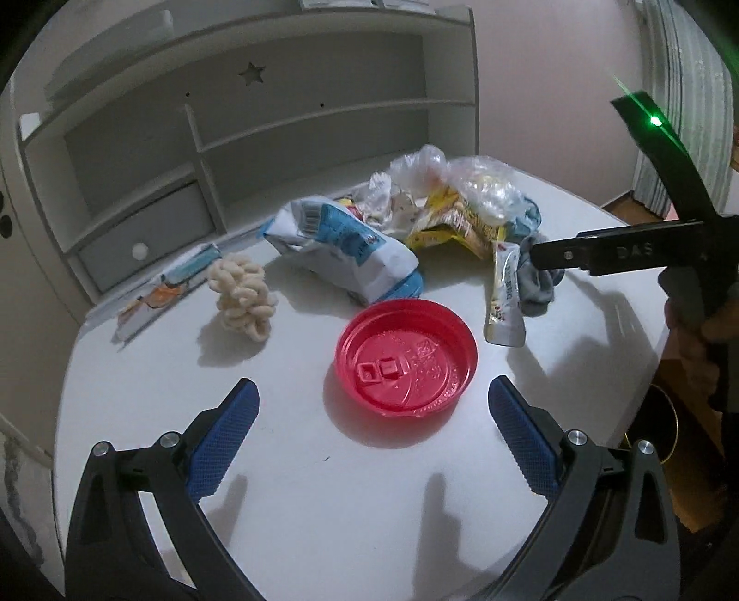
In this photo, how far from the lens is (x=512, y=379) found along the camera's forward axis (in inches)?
6.39

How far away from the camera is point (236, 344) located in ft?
0.680

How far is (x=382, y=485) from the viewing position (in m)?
0.127

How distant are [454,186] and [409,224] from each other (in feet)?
0.191

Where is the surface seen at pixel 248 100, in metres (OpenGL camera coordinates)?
(-0.209, 0.340, -0.362)

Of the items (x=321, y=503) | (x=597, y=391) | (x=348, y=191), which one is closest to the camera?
(x=321, y=503)

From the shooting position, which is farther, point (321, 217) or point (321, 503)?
point (321, 217)

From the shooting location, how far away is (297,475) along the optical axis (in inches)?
5.24

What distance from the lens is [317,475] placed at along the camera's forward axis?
13.3 centimetres

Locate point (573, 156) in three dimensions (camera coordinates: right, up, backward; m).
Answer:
(0.986, 0.700, -0.988)

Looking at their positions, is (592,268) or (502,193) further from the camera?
(502,193)

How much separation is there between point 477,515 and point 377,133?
24.22 inches

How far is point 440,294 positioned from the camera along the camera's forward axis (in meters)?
0.227

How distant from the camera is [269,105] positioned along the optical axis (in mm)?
387

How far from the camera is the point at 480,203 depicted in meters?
0.221

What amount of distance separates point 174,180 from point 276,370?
0.288m

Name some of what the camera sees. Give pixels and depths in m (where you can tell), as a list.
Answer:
- blue-and-white snack bag (341, 249): 0.210 m
- cream knotted rope (242, 296)
- gold-rimmed bin (664, 425)
- clear plastic bag (484, 185)
- white table (324, 499): 0.123 m
- yellow wrapper (457, 221): 0.217 m

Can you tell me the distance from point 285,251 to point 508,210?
0.202 meters
